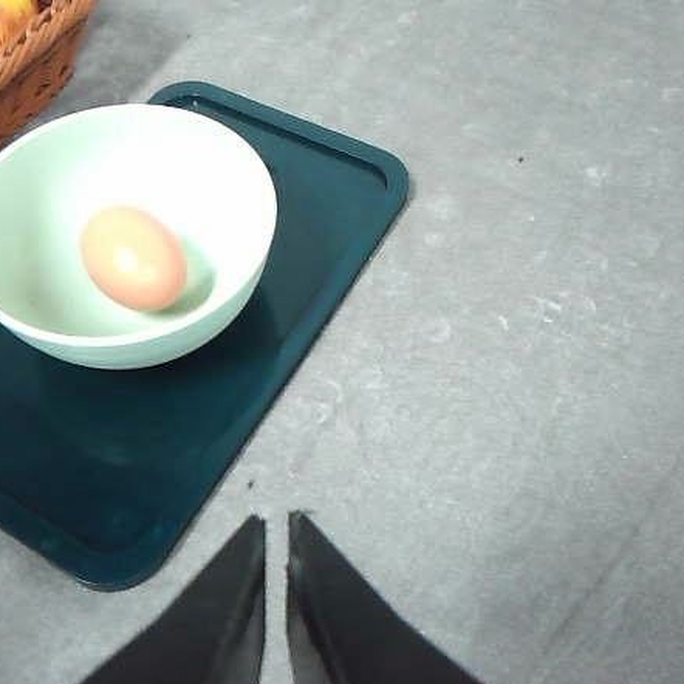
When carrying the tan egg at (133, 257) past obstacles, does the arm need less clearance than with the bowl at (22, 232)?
Yes.
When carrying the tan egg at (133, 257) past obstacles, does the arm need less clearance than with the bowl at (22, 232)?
Yes.
